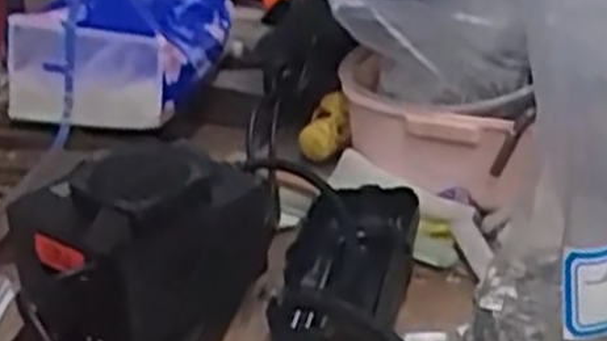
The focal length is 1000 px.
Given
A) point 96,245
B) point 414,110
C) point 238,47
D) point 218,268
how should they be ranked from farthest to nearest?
point 238,47 → point 414,110 → point 218,268 → point 96,245

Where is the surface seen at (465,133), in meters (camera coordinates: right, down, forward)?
(0.080, -0.019, 0.492)

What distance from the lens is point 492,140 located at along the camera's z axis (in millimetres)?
477

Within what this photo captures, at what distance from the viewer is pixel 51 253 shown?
1.259ft

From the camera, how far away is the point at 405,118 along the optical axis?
0.54m

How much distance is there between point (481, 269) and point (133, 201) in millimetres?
166

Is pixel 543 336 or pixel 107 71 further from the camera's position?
pixel 107 71

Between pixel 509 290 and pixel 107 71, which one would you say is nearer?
pixel 509 290

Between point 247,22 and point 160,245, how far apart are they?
401 mm

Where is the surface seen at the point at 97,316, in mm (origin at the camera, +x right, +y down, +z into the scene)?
(-76, 55, 383)

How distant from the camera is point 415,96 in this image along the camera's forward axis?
0.52 metres

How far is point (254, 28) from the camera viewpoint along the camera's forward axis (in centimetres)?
75.0

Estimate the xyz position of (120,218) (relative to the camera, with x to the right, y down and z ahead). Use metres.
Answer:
(-0.066, 0.017, 0.367)

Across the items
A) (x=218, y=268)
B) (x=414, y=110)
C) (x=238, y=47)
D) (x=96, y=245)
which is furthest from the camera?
(x=238, y=47)

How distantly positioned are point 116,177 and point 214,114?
0.774 feet

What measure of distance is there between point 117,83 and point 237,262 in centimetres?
16.6

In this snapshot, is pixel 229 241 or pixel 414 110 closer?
pixel 229 241

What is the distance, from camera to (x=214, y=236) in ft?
1.31

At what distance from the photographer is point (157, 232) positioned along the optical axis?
0.37 metres

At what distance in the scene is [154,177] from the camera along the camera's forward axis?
1.251ft

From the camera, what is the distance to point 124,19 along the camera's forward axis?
53.5 cm

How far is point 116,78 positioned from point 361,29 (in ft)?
0.43

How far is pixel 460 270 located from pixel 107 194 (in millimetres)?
169
